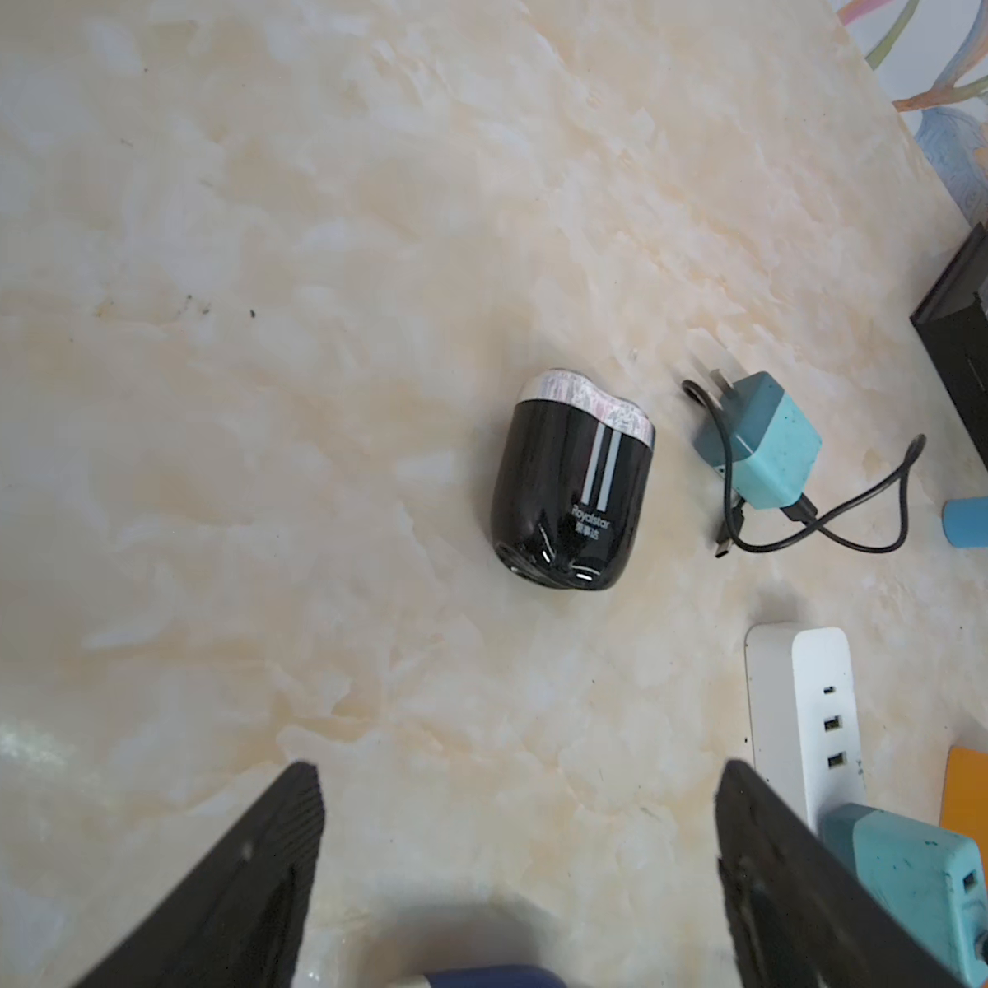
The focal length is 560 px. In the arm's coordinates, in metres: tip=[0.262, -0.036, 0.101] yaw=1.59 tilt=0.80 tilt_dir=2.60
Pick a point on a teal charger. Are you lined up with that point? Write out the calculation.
Teal charger: pixel (760, 454)
Going straight down, the gripper lands at: (379, 704)
Error right in the picture ~ 0.152 m
Error up in the picture ~ 0.086 m
Picture right, in the arm's axes = (cos(yaw), sin(yaw)) = (cos(1.59), sin(1.59)) = (-0.019, 1.000)
Picture up, in the arm's axes = (-sin(yaw), cos(yaw)) = (-1.000, -0.019)
Move = error right * picture right + error up * picture up = 0.152 * (-0.019, 1.000) + 0.086 * (-1.000, -0.019) = (-0.089, 0.150) m
Goal = tip + move = (0.262, -0.036) + (-0.089, 0.150) = (0.173, 0.114) m
Distance to move = sqrt((-0.089)**2 + 0.150**2) = 0.174 m
Lined up (within 0.02 m)? 0.174 >= 0.02, so no
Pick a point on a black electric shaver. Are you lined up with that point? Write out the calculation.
Black electric shaver: pixel (572, 488)
Going straight down, the gripper lands at: (379, 704)
Error right in the picture ~ 0.053 m
Error up in the picture ~ 0.064 m
Picture right, in the arm's axes = (cos(yaw), sin(yaw)) = (cos(1.59), sin(1.59)) = (-0.019, 1.000)
Picture up, in the arm's axes = (-sin(yaw), cos(yaw)) = (-1.000, -0.019)
Move = error right * picture right + error up * picture up = 0.053 * (-0.019, 1.000) + 0.064 * (-1.000, -0.019) = (-0.065, 0.052) m
Goal = tip + move = (0.262, -0.036) + (-0.065, 0.052) = (0.197, 0.016) m
Distance to move = sqrt((-0.065)**2 + 0.052**2) = 0.083 m
Lined up (within 0.02 m)? 0.083 >= 0.02, so no
